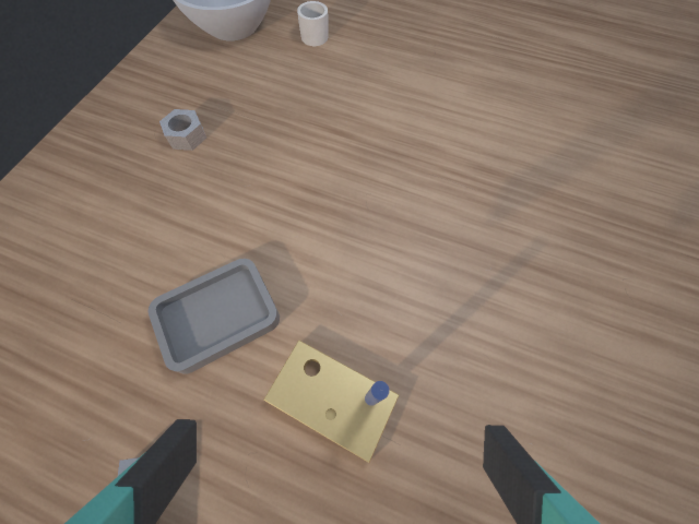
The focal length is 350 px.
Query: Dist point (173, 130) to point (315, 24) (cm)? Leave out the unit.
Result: 18.3
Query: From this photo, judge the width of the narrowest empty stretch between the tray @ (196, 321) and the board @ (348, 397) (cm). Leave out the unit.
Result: 2.1
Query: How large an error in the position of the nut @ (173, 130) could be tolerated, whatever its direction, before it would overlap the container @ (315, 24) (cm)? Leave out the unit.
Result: 15.1
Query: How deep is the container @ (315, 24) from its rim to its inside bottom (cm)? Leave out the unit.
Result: 2.4
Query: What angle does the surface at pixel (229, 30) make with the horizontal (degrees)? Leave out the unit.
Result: 58
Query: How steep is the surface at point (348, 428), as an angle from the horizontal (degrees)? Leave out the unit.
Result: 0
